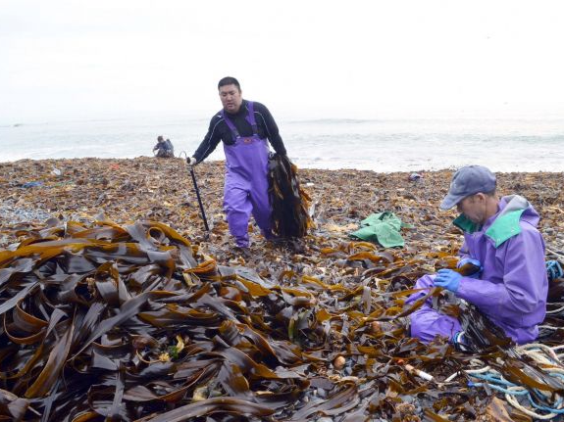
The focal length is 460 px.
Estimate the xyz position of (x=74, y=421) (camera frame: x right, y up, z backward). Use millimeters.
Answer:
(-811, -823, -1775)

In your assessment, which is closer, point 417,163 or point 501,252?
point 501,252

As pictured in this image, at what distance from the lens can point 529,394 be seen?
207 centimetres

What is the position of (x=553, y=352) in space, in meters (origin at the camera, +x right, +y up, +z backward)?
(1.37, -0.72, -2.30)

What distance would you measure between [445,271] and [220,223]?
372 cm

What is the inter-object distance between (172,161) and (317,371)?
36.0 feet

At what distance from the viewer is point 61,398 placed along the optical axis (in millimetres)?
1904

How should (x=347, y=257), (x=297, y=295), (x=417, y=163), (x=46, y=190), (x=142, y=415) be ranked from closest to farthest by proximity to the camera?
(x=142, y=415) < (x=297, y=295) < (x=347, y=257) < (x=46, y=190) < (x=417, y=163)

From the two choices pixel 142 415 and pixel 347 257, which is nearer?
pixel 142 415

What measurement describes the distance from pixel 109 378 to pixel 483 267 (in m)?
2.00

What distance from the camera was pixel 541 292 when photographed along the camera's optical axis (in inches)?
89.2

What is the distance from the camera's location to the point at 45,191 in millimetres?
8221

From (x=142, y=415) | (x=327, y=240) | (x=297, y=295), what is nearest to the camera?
(x=142, y=415)

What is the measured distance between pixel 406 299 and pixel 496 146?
18770 millimetres

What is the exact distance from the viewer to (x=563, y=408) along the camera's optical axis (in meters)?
1.97

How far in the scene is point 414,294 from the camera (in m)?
2.91

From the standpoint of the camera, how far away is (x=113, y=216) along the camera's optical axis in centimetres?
627

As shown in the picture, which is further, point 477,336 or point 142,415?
point 477,336

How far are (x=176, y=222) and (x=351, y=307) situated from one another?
137 inches

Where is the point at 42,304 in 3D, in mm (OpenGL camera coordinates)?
(-1168, -455, -2221)

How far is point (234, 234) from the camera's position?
4569 mm

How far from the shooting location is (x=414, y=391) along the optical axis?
210 cm

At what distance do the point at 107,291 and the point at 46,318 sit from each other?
0.31 m
